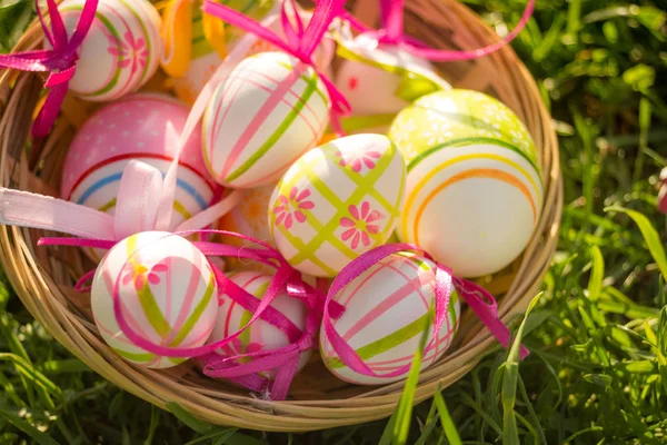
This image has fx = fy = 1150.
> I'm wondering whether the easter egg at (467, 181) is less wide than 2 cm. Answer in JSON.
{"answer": false}
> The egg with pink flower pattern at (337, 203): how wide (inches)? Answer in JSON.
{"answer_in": 1.4}
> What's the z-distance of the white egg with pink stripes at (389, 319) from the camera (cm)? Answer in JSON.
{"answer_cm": 34.0}
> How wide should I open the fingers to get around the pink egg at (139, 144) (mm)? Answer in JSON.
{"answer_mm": 43}
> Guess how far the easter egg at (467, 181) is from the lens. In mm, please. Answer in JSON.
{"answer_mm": 360}
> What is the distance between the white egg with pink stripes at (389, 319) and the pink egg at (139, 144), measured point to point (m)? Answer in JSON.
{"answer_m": 0.102}
